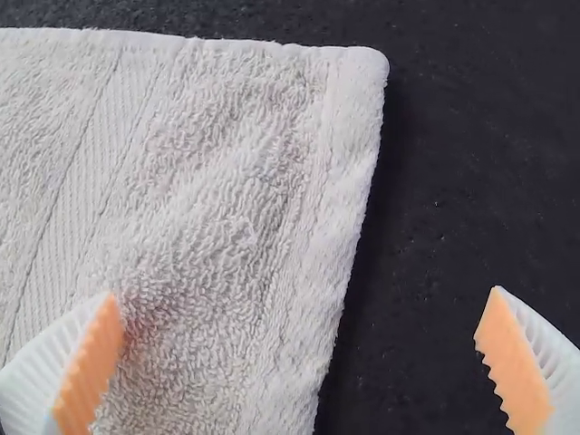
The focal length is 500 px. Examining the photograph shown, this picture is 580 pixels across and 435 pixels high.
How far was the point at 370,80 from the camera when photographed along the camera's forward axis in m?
0.13

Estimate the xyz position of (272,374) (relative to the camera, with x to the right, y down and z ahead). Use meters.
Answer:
(-0.006, 0.034, 0.111)

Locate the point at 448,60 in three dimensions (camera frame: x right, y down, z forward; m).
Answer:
(0.048, -0.053, 0.143)

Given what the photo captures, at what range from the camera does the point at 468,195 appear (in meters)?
0.13

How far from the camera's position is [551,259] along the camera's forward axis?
0.12 m

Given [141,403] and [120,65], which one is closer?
[141,403]

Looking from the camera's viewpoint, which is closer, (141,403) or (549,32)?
(141,403)

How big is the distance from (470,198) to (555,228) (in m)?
0.03

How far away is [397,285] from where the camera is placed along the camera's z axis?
121 millimetres

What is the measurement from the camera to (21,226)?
12.4 centimetres

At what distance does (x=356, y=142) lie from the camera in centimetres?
12.7

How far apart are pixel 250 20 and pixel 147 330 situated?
0.10 metres

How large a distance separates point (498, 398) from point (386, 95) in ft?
0.29

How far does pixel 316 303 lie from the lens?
11.6cm

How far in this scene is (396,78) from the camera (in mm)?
140

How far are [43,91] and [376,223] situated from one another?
0.373ft

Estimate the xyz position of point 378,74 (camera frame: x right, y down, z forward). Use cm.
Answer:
(2.3, -4.3, 13.3)

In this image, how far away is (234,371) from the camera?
112 mm

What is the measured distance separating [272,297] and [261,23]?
0.293ft

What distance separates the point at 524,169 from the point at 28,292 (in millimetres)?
144
